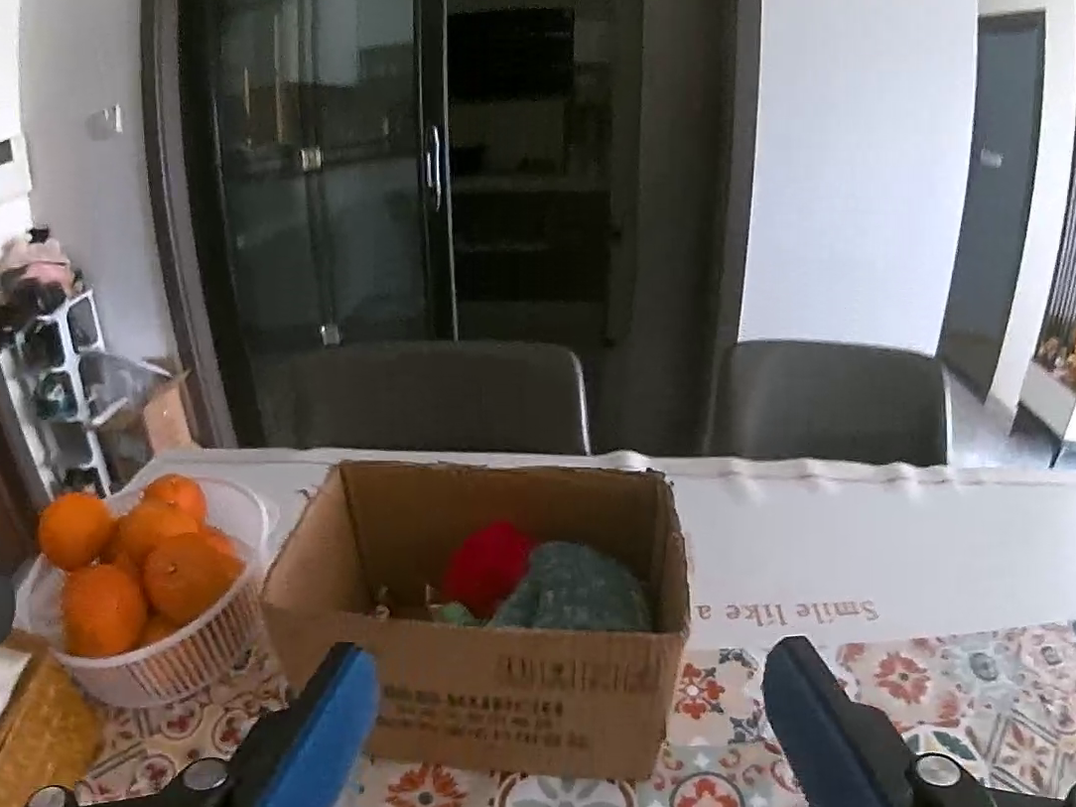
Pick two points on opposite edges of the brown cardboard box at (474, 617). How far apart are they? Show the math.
Real span ≈ 20.4 cm
Edge pixels: (465, 768), (485, 465)
Apparent span = √((485 - 465)² + (768 - 465)²) = 304 px
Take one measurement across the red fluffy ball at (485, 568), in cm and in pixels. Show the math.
Real span ≈ 6.4 cm
Edge pixels: (457, 602), (518, 529)
Apparent span = √((518 - 457)² + (602 - 529)²) = 95 px
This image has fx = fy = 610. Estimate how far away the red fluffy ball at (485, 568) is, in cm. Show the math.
Depth = focal length × real span / apparent span = 610 × 6.4 / 95 = 41.1 cm
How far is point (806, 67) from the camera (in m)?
1.08
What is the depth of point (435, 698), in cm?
32.6
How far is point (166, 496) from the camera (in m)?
0.49
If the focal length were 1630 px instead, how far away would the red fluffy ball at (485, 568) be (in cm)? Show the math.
Depth = focal length × real span / apparent span = 1630 × 6.4 / 95 = 109.8 cm
